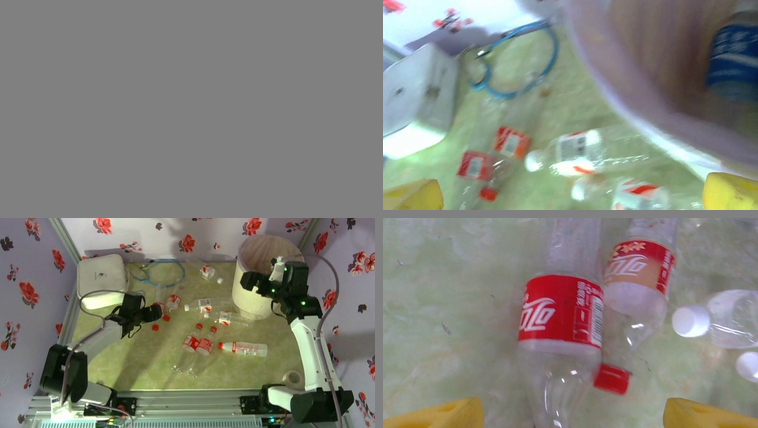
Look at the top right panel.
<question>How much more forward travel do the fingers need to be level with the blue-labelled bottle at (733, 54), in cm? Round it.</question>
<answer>The blue-labelled bottle at (733, 54) lies ahead of the gripper tips, along the gripper axis, by 20cm.</answer>
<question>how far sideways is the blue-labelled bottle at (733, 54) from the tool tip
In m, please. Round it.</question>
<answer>The side-to-side move that centers the gripper on the blue-labelled bottle at (733, 54) is 0.17m right.</answer>
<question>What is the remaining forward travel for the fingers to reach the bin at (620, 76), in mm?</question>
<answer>Along the gripper's pointing direction, the bin at (620, 76) lies ahead of the fingertips by 49mm.</answer>
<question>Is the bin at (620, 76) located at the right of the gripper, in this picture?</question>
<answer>yes</answer>
